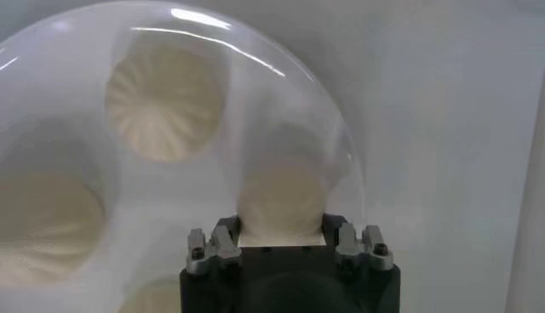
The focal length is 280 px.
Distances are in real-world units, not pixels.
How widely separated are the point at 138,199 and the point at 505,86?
0.356m

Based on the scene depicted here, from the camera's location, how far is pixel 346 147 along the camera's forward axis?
9.21 inches

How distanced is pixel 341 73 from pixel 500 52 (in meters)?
0.163

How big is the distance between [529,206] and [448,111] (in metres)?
0.141

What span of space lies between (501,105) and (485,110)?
1.8cm

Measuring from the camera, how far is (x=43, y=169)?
0.208m

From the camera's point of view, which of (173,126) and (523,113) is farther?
(523,113)

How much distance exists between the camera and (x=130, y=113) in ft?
0.657

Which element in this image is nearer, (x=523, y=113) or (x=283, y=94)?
(x=283, y=94)

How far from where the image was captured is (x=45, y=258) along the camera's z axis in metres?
0.194

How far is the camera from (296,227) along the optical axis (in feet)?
0.714

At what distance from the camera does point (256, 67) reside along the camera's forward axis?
219 mm

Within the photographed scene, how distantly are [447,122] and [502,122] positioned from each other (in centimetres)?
6.2

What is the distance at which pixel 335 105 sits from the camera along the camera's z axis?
0.248 metres

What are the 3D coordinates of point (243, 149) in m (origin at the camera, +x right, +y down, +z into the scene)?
(-0.026, -0.010, 0.233)

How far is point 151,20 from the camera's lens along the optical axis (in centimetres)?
19.8

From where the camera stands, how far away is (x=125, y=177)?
0.729ft

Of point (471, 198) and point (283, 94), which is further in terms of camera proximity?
point (471, 198)

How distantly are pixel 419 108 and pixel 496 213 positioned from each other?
14.2cm

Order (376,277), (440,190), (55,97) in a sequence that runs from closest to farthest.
(376,277) → (55,97) → (440,190)

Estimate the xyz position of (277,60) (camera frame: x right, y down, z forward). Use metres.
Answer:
(0.002, -0.078, 0.217)

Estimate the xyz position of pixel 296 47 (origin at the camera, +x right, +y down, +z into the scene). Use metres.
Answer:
(0.019, -0.097, 0.237)

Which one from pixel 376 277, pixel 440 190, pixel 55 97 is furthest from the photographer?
pixel 440 190
